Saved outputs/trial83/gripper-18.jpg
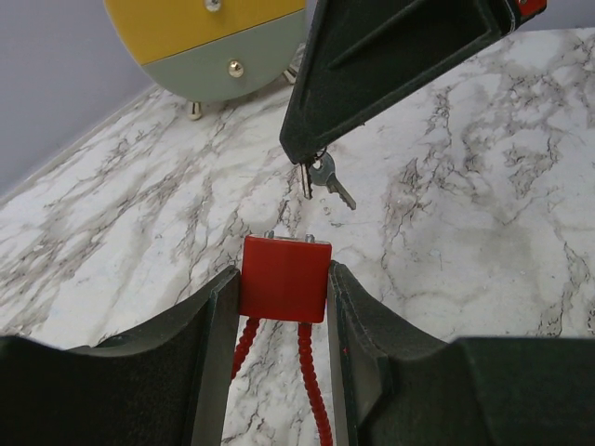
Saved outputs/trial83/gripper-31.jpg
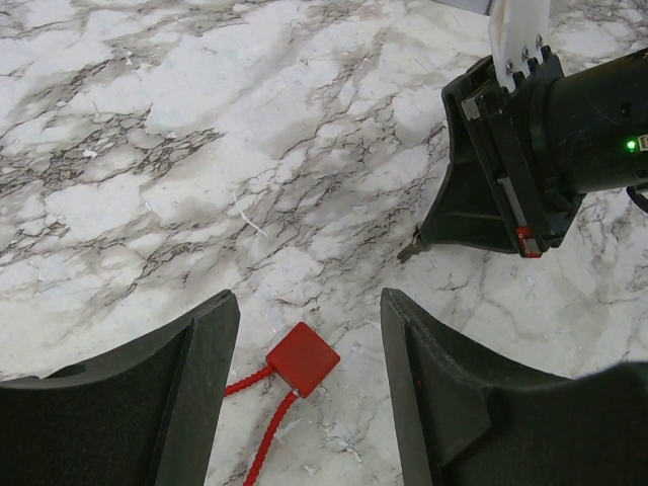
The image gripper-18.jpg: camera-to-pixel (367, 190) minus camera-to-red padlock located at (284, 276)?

about 0.203m

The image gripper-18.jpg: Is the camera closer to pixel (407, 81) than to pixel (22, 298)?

yes

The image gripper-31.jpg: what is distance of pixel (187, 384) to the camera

about 0.094m

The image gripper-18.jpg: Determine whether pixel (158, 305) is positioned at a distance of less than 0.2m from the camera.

no

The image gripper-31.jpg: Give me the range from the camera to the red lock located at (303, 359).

about 0.228m

